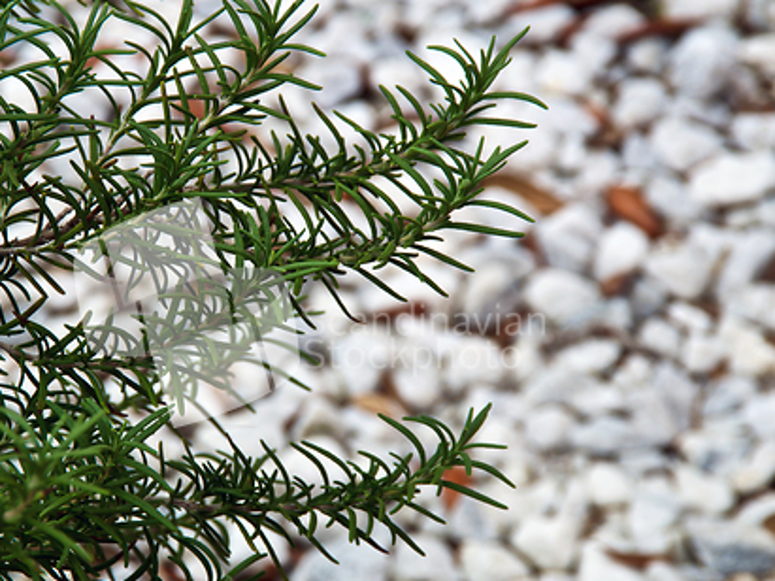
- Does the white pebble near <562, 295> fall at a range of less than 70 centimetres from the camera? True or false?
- true
